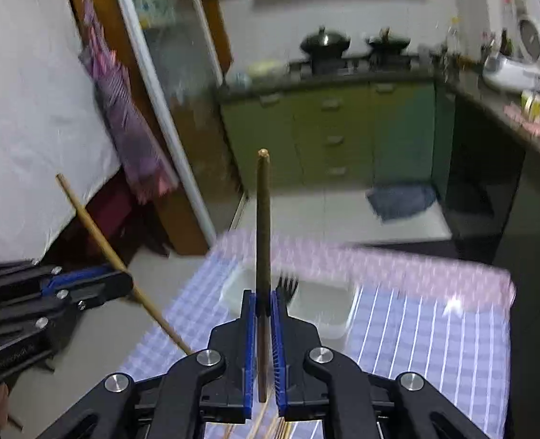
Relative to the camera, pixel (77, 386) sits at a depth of 107.9 cm.
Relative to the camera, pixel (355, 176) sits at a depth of 183.8 cm.
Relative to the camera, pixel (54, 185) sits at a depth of 88.2 cm.
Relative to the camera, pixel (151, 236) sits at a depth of 171.7 cm.
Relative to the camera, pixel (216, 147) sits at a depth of 167.2 cm.
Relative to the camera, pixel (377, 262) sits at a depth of 50.8 cm.
